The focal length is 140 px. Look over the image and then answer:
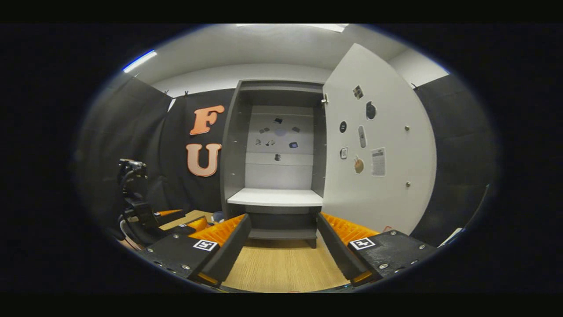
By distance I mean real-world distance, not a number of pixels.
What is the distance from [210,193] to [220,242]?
3.466 feet

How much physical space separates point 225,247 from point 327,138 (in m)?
0.52

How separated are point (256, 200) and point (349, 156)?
38.9cm

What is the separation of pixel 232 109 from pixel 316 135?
47.2 centimetres

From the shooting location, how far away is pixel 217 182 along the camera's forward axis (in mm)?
985

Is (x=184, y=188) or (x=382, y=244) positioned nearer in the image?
(x=382, y=244)

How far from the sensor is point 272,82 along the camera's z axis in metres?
0.57

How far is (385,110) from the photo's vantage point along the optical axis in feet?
0.61

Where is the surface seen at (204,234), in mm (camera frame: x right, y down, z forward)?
(-61, 65, 84)

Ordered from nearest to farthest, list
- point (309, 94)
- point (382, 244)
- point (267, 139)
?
point (382, 244) → point (309, 94) → point (267, 139)

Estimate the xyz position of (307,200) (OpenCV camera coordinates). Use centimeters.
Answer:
(10.6, 18.3, 56.3)

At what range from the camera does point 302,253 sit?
0.56 meters

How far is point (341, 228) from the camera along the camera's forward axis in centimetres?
10.3

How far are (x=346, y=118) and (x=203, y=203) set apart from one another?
115.3cm

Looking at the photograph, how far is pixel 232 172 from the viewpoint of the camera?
566 millimetres

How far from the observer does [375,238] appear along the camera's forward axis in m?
0.07

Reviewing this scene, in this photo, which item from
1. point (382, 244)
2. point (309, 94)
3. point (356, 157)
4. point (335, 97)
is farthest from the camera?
point (309, 94)

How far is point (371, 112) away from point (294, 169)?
0.63 m

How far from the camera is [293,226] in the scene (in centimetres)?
67.3

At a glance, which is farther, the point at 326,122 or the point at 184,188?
the point at 184,188

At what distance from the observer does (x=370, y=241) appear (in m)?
0.07

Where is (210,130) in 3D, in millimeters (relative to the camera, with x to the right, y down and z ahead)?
(-589, -286, 1008)
